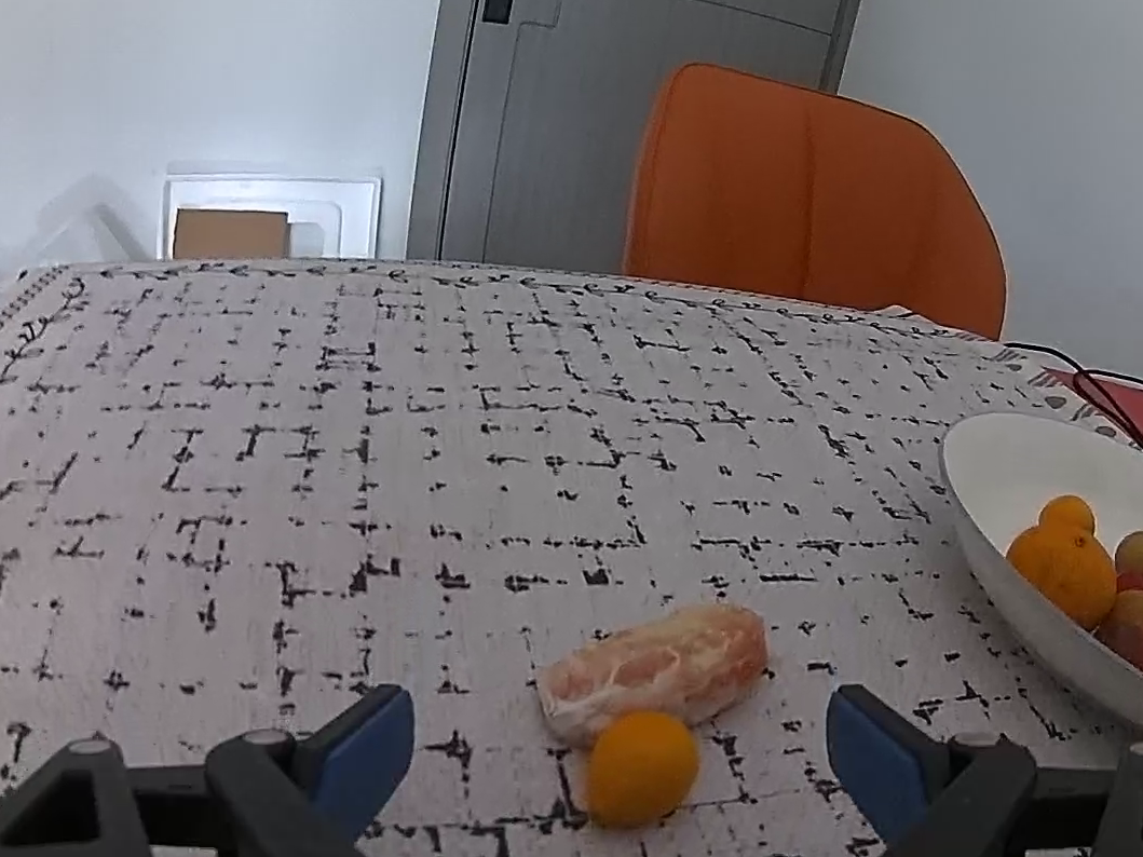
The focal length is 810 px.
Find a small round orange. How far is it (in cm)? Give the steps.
Pixel: (641, 766)
Edge pixels: (585, 767), (698, 773)
Span in the image = sqrt((698 - 585)^2 + (773 - 767)^2) = 113 px
Actual span: about 2.5 cm
Depth = focal length * actual span / span in the image = 810 * 2.5 / 113 = 17.9 cm
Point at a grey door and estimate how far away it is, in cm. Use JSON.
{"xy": [655, 3], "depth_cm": 143.0}
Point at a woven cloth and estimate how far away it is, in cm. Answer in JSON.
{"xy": [310, 478], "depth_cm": 25.1}
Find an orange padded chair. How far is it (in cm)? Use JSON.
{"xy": [806, 198], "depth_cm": 79.6}
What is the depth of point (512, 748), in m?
0.18
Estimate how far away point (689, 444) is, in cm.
31.9
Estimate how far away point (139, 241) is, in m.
1.41
